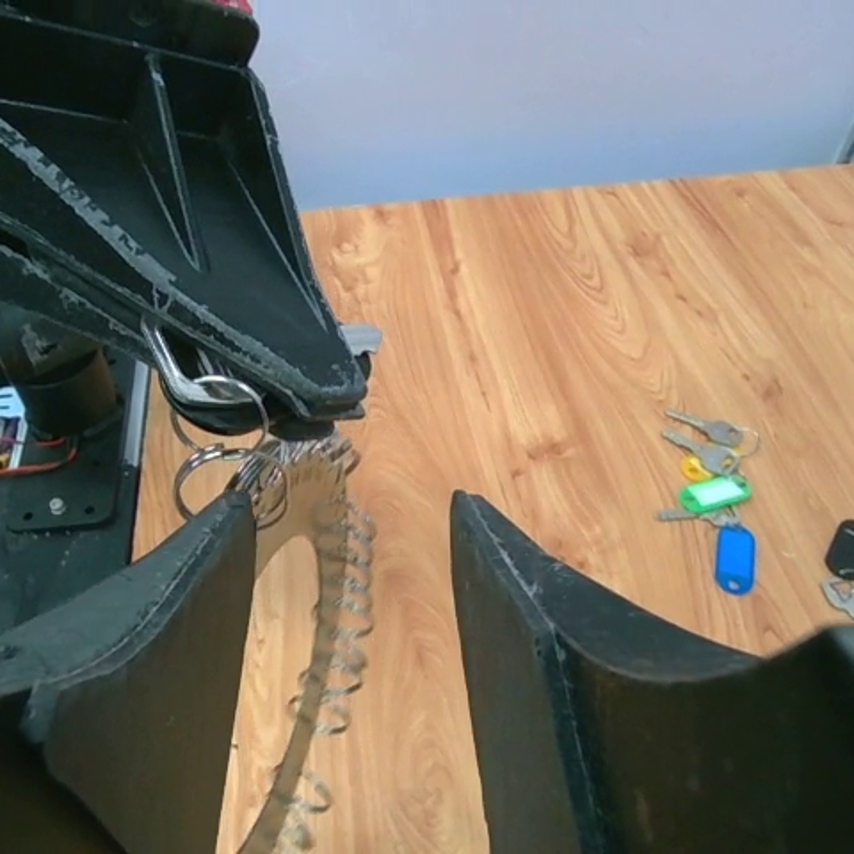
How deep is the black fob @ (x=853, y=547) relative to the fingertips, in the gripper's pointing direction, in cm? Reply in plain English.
Close to 15.9 centimetres.
